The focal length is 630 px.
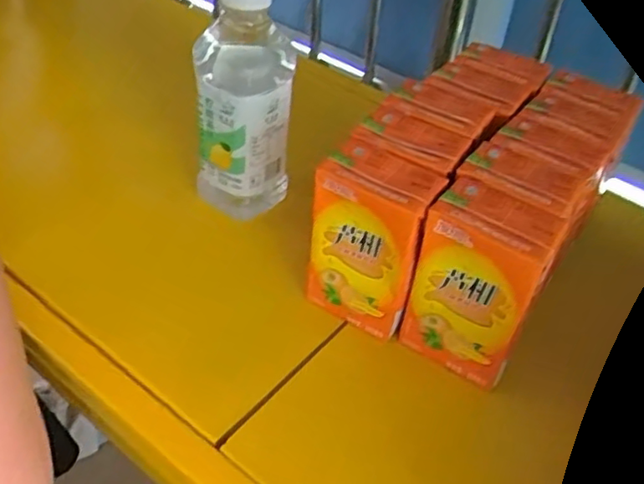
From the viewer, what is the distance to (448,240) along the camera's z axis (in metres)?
0.333

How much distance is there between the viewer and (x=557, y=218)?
1.074 feet

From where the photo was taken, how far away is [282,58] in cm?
44.8

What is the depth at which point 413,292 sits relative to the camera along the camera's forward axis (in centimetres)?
37.0

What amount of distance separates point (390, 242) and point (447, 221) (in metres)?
0.039

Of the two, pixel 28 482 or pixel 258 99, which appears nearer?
pixel 28 482

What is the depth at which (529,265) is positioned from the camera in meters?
0.310

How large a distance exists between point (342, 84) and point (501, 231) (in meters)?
0.384

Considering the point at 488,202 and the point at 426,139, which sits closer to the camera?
the point at 488,202

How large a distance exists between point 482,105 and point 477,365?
16.9cm

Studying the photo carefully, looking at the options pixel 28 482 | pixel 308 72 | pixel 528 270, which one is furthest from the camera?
pixel 308 72

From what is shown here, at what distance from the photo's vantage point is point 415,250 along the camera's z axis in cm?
35.1

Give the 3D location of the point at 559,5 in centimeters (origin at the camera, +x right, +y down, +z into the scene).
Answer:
(40.4, -40.1, 107.1)

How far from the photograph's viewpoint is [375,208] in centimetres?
34.7

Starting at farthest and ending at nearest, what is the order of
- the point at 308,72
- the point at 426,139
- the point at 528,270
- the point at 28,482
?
1. the point at 308,72
2. the point at 426,139
3. the point at 528,270
4. the point at 28,482

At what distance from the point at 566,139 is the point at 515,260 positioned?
0.115 m

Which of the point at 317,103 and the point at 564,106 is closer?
the point at 564,106

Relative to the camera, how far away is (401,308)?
0.383 meters

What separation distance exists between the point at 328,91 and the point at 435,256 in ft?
1.241

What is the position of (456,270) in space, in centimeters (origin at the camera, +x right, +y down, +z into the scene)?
(7.3, 1.6, 34.1)

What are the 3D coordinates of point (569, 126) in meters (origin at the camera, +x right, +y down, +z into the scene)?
(0.155, -0.072, 0.396)

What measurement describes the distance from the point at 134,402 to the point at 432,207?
7.94 inches

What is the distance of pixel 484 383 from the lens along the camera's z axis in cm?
37.3
